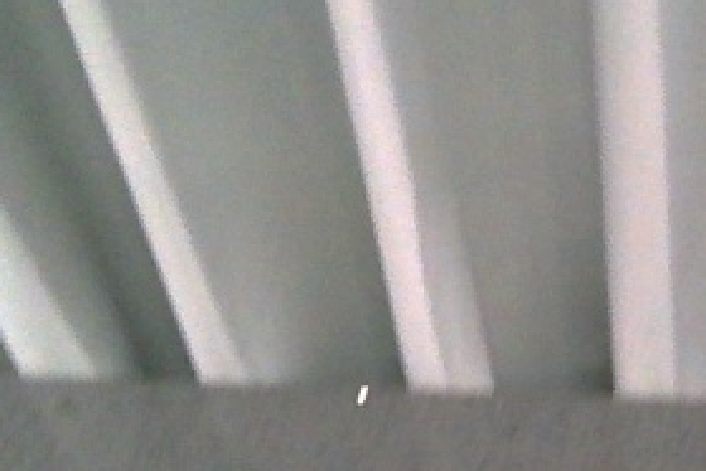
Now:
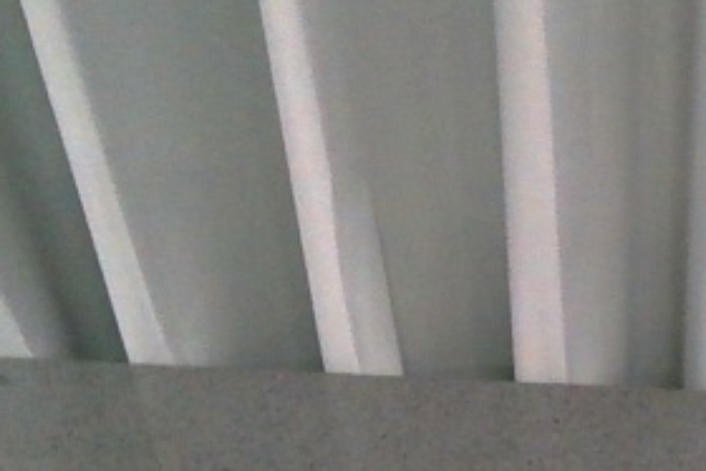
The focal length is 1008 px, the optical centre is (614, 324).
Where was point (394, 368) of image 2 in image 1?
[485, 385]
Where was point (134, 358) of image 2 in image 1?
[205, 377]
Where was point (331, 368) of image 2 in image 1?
[416, 384]
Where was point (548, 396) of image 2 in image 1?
[658, 418]
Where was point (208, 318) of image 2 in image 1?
[281, 333]
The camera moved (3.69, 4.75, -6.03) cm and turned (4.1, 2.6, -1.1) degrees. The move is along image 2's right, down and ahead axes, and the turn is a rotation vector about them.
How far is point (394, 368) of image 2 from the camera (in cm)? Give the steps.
In image 1: (485, 385)
Lens distortion: small
Without the rotation = (485, 385) rotated by (-4.1, -2.6, 1.1) degrees = (435, 456)
Shift in y = 456 − 368 = 88 px
Pixels from centre = 456 − 324 = 132 px
Depth = (focal length × move down − pixels from centre × move ahead) ÷ shift = (1008 × 4.75 − 132 × (-6.03)) ÷ 88 = (4788 − (-795.96)) ÷ 88 = 5583.96 ÷ 88 = 63.5 cm
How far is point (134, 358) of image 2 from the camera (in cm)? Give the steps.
In image 1: (205, 377)
Lens distortion: small
Without the rotation = (205, 377) rotated by (-4.1, -2.6, 1.1) degrees = (146, 443)
Shift in y = 443 − 358 = 85 px
Pixels from centre = 443 − 324 = 119 px
Depth = (focal length × move down − pixels from centre × move ahead) ÷ shift = (1008 × 4.75 − 119 × (-6.03)) ÷ 85 = (4788 − (-717.57)) ÷ 85 = 5505.57 ÷ 85 = 64.8 cm
